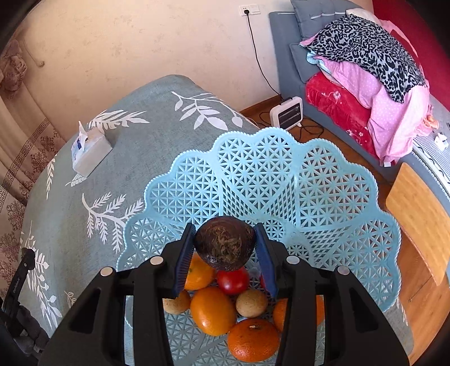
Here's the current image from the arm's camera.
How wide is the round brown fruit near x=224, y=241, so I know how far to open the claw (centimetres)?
3.7
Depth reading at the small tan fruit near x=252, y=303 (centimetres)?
10.2
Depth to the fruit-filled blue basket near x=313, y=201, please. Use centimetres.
13.4
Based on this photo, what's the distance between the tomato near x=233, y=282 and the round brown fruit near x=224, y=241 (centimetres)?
4.3
